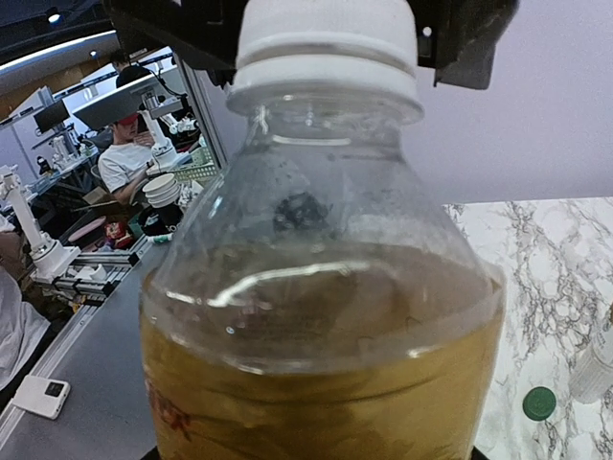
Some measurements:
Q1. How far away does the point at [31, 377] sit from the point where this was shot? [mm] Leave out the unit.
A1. 477

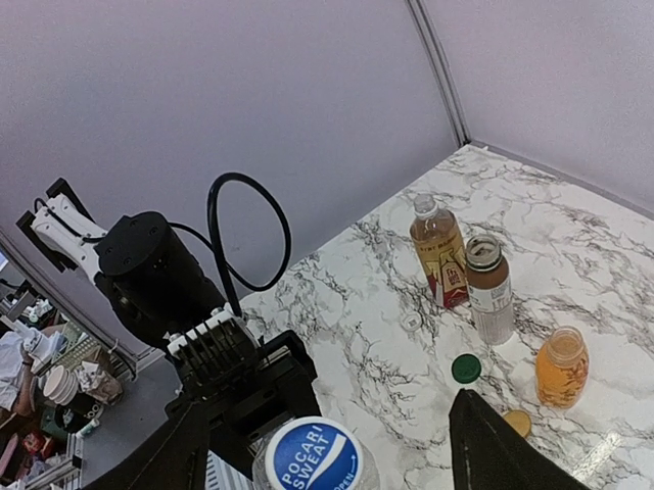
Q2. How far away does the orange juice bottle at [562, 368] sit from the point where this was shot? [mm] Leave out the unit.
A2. 269

